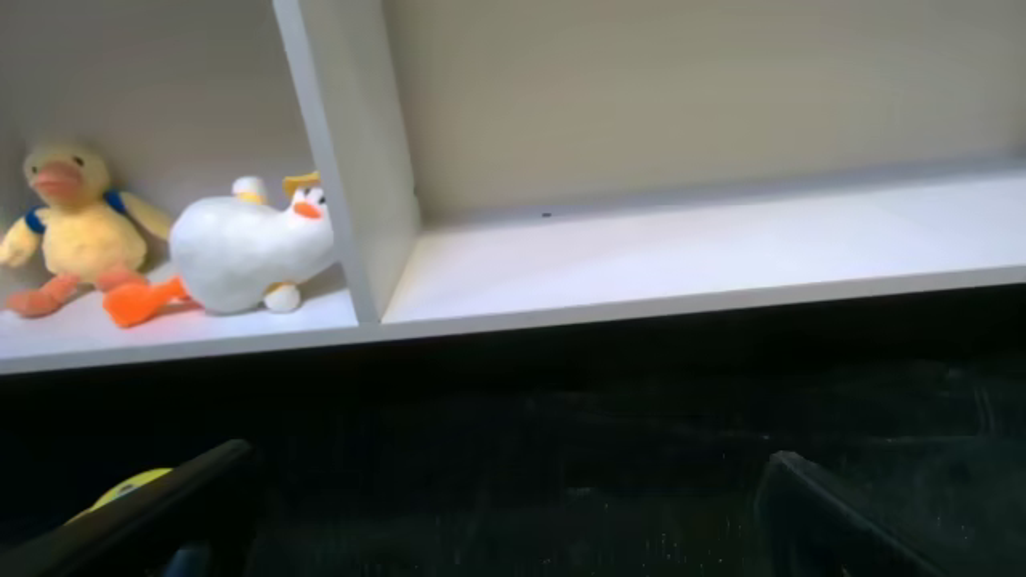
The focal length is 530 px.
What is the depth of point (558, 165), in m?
0.465
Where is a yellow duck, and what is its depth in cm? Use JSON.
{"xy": [66, 225], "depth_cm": 39.3}
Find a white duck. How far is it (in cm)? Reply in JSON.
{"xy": [241, 249], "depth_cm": 32.4}
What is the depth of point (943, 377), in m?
0.348
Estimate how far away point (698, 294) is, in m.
0.306
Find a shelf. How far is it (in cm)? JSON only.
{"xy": [674, 255], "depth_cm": 35.6}
